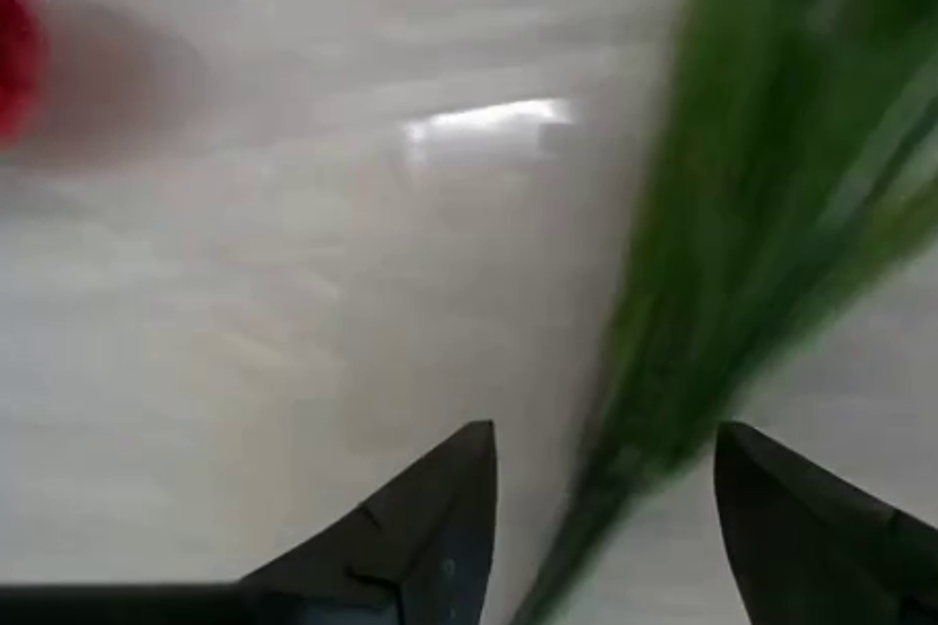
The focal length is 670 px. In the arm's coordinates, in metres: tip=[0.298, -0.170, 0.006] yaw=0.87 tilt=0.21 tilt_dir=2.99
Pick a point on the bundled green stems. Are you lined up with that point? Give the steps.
Bundled green stems: pixel (706, 357)
Spot straight below the gripper: (613, 432)
Gap right in the picture ~ 0.016 m
Gap up in the picture ~ 0.014 m
Picture right, in the arm's axes = (cos(yaw), sin(yaw)) = (cos(0.87), sin(0.87)) = (0.645, 0.764)
Picture up, in the arm's axes = (-sin(yaw), cos(yaw)) = (-0.764, 0.645)
Move = gap right * picture right + gap up * picture up = 0.016 * (0.645, 0.764) + 0.014 * (-0.764, 0.645) = (0.000, 0.021) m
Goal = tip + move = (0.298, -0.170) + (0.000, 0.021) = (0.298, -0.149) m
Length of the move = sqrt(0.000**2 + 0.021**2) = 0.021 m
Lined up (within 0.02 m)? 0.021 >= 0.02, so no
